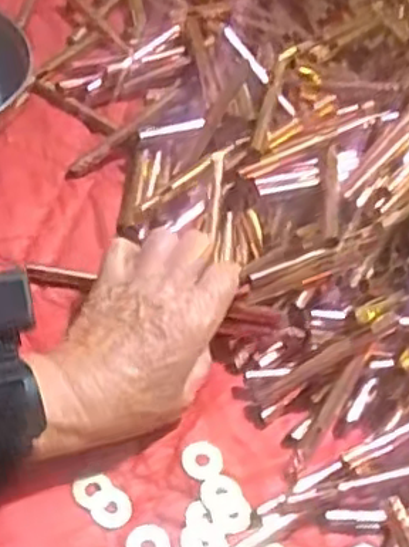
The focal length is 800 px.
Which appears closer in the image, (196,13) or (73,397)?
(73,397)

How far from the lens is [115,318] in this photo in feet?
1.389

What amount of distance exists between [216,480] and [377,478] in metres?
0.085

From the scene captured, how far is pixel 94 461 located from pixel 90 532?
0.041m

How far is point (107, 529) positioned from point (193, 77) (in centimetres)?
33.0

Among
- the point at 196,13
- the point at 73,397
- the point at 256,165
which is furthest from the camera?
the point at 196,13

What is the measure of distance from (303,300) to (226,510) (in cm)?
13.0

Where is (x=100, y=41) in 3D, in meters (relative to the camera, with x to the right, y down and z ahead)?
(-0.083, -0.183, 0.640)

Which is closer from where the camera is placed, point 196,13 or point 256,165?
point 256,165

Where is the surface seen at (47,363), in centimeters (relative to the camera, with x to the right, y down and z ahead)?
(-8.1, 4.6, 40.6)

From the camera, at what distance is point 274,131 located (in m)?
0.553

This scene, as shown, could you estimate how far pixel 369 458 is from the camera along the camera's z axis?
1.414ft

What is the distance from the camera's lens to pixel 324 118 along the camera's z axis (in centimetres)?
55.3

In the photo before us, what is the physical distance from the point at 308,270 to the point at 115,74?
0.220 metres

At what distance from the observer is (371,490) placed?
1.399 feet

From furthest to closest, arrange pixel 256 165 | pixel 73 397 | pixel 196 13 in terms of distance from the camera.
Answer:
pixel 196 13 > pixel 256 165 > pixel 73 397

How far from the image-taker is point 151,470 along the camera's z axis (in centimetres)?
43.0

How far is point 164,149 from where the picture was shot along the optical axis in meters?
0.563

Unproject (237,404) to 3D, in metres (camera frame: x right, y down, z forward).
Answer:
(0.019, 0.076, 0.461)

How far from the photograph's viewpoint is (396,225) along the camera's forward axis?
49.6 cm

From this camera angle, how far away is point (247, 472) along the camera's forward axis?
0.435 metres

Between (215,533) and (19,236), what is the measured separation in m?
0.223
